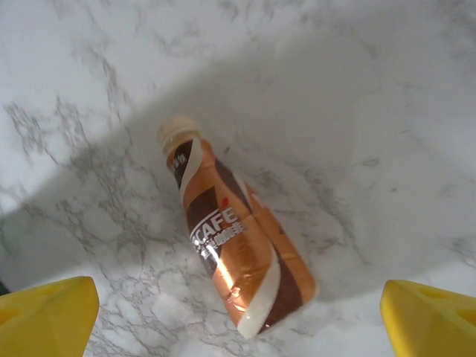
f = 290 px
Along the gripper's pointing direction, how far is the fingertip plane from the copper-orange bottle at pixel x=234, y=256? Roughly 6.8cm ahead of the tips.
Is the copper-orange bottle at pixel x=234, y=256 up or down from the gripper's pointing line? Go down.
